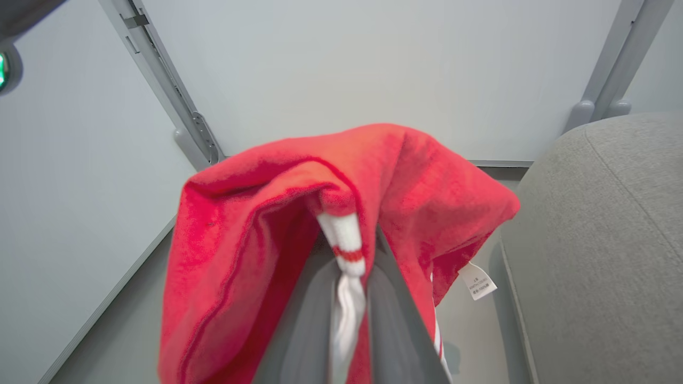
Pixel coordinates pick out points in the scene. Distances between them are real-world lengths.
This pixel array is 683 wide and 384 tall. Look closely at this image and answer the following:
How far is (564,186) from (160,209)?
2.542 ft

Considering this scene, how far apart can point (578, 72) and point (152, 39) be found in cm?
94.1

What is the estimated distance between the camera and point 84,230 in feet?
1.56

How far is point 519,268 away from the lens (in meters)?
0.36

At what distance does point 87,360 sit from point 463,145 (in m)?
0.96

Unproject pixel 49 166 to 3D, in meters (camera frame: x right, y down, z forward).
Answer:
(-0.499, -0.040, 0.420)

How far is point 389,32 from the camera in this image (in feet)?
1.69

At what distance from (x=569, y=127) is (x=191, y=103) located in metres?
0.95

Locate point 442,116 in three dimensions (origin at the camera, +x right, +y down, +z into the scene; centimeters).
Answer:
(23.4, -17.4, 60.8)

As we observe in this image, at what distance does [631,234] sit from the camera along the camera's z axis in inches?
8.41

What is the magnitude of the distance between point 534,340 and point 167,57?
0.93 meters

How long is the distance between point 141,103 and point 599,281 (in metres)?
0.81

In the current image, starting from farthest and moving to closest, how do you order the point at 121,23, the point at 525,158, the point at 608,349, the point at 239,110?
the point at 239,110 > the point at 525,158 > the point at 121,23 > the point at 608,349

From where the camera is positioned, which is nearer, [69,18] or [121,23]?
[69,18]

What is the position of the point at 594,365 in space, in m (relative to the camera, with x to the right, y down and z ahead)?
(0.215, 0.150, 0.209)

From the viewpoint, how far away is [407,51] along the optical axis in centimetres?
53.1

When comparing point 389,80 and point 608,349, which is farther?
point 389,80

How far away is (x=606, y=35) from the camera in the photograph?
0.44 metres

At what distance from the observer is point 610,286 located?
0.21 metres

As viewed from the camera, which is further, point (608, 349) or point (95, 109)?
point (95, 109)

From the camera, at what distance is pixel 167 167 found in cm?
63.8

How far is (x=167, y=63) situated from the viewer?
65.6cm

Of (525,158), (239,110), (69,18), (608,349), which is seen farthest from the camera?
(239,110)
